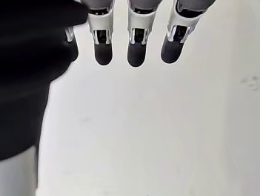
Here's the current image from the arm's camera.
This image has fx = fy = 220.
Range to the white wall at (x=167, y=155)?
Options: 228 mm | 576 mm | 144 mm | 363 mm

576 mm

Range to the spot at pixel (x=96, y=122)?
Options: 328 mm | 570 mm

570 mm

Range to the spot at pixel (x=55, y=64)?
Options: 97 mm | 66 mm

66 mm

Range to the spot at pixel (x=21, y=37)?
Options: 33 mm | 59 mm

59 mm

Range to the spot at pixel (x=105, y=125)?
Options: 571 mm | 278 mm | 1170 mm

571 mm

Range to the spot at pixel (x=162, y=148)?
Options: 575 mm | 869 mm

575 mm

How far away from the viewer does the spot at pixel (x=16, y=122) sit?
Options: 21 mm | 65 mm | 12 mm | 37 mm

65 mm

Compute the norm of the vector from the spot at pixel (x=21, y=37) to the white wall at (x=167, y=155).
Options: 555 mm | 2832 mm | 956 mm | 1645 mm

555 mm

